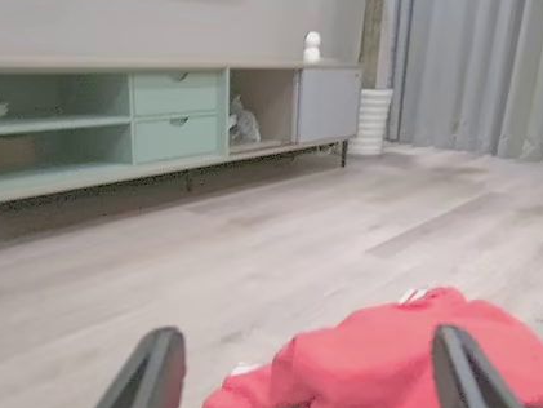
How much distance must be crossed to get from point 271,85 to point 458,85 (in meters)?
1.551

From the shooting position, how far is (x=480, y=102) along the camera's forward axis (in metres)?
3.796

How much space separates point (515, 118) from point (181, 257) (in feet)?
8.535

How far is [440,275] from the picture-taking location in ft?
5.602

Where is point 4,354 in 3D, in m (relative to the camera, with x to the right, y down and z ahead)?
(-0.515, 0.291, 1.212)

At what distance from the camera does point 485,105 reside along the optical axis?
3.779 metres

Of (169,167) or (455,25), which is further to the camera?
(455,25)

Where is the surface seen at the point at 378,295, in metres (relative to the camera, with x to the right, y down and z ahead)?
(0.269, 0.229, 1.564)

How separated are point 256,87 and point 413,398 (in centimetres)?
260.5

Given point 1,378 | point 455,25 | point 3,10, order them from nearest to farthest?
point 1,378 → point 3,10 → point 455,25

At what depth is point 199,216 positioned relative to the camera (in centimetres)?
221.8

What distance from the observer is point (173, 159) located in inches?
87.94

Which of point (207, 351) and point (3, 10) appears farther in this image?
point (3, 10)

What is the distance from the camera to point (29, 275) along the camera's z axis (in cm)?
161.8

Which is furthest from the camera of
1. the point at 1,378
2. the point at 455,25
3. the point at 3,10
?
the point at 455,25

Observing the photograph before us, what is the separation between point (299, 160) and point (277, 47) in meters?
0.561

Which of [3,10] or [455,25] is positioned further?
[455,25]

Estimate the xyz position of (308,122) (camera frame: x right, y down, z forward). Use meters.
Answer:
(0.167, -0.350, 2.846)

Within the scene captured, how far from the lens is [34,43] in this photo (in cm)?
216.2

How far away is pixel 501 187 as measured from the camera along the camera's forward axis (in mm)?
2896

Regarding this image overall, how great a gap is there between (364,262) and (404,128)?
7.987 ft

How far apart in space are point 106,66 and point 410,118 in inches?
98.26

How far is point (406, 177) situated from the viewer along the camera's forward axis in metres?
3.048
